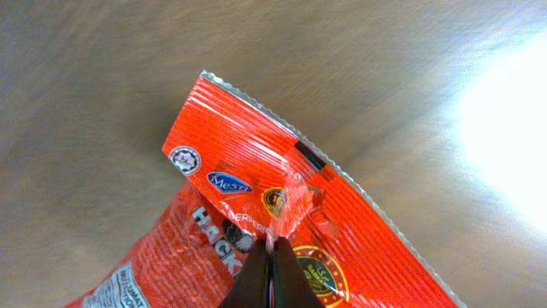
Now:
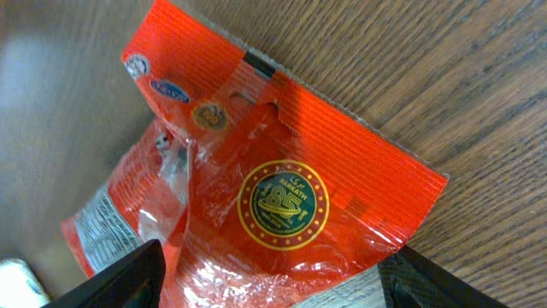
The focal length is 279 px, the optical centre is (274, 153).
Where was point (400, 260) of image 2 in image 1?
on the gripper
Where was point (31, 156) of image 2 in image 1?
out of view
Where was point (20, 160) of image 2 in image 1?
out of view
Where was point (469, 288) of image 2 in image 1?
on the gripper
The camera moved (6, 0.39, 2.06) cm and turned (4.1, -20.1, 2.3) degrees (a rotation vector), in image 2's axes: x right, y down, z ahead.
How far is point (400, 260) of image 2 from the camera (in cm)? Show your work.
Same point in image 1: it moves with the camera, so can't triangulate
Depth by eye ≈ 8.1 cm
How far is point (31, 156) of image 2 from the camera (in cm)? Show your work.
Same point in image 1: out of view, so can't triangulate
Depth by eye ≈ 24.1 cm
